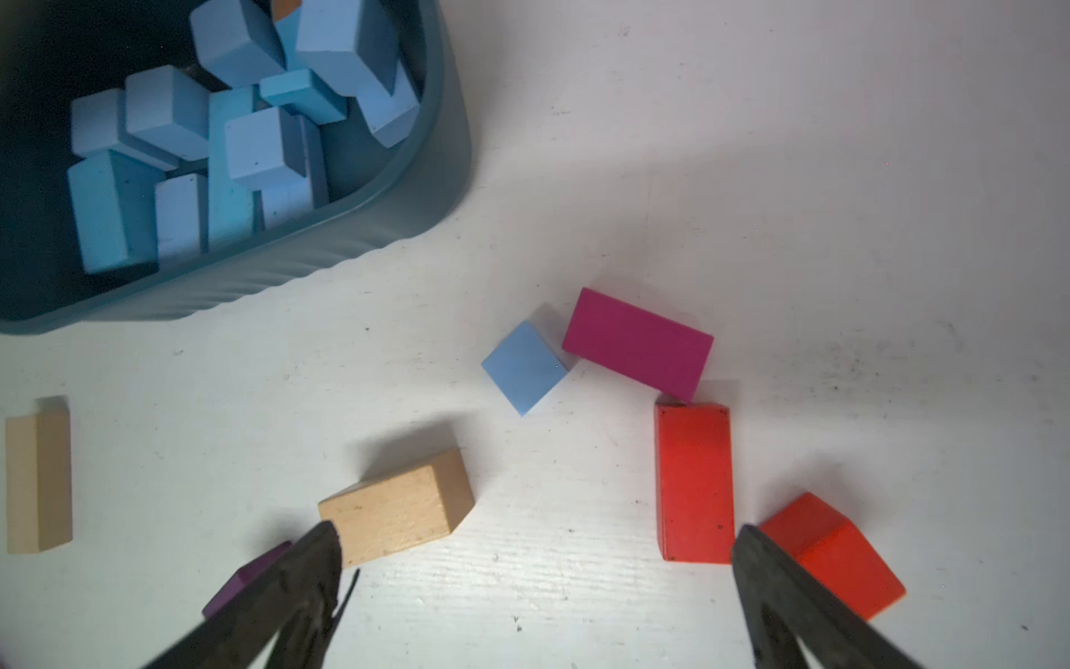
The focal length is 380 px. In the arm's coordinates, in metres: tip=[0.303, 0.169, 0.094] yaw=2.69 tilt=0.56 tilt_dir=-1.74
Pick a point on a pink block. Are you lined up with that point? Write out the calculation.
Pink block: at (637, 343)
Where the gripper would land: (569, 458)
Offset right in the picture ≈ 0.031 m
Offset up in the picture ≈ 0.051 m
Picture right, in the arm's axes = (cos(yaw), sin(yaw)) = (cos(2.69), sin(2.69)) = (-0.900, 0.436)
Picture up, in the arm's axes = (-sin(yaw), cos(yaw)) = (-0.436, -0.900)
Move = offset right · picture right + offset up · picture up = 0.031 · (-0.900, 0.436) + 0.051 · (-0.436, -0.900) = (-0.050, -0.032) m
Goal = tip + move = (0.303, 0.169) + (-0.050, -0.032) = (0.253, 0.137) m
Length of the move = √((-0.050)² + (-0.032)²) = 0.059 m
Lined up (within 0.02 m)? 0.059 ≥ 0.02, so no
